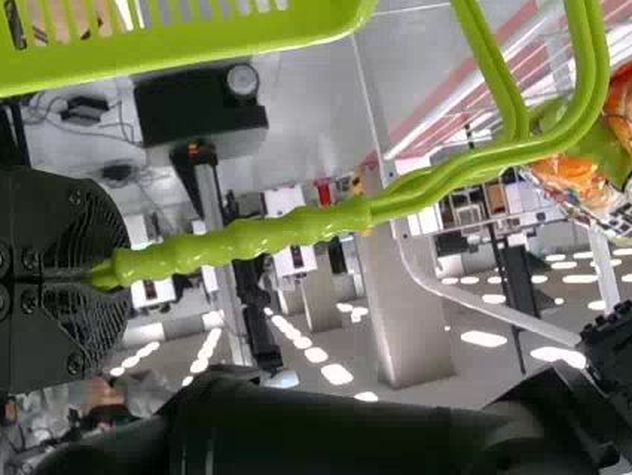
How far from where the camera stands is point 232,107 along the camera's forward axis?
2761 millimetres

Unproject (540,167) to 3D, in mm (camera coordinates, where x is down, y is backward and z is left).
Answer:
(-73, -614, -236)

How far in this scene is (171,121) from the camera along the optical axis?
2723 mm

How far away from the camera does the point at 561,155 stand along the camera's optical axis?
0.585 meters

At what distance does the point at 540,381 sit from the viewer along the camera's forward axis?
0.312 meters

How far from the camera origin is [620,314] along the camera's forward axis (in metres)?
0.285

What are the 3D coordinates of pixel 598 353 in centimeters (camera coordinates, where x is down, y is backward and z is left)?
(5.8, -28.5, -14.1)

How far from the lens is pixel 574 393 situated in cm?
29.2

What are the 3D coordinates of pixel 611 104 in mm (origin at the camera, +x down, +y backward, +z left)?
(-116, -512, -259)

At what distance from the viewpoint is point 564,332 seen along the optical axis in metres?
0.712

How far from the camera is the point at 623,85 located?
1.610ft

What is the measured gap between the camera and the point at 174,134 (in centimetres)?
270.2
